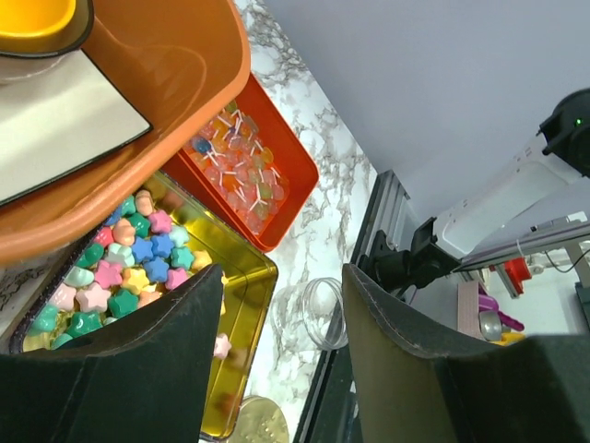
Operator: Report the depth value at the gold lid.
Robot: 357 millimetres
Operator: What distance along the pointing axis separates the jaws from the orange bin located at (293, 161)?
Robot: 314 millimetres
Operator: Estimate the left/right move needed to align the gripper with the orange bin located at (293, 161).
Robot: 1 millimetre to the right
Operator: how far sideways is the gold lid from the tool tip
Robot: 30 millimetres to the left
